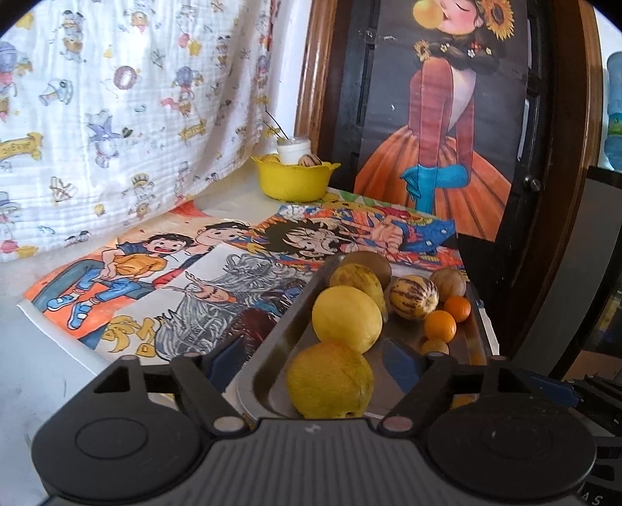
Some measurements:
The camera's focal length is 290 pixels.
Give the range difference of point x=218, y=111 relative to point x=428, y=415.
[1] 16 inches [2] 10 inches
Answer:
1
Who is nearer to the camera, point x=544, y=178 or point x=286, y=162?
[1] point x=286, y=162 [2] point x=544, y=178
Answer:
1
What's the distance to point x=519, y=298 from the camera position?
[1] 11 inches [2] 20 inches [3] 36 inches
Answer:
3
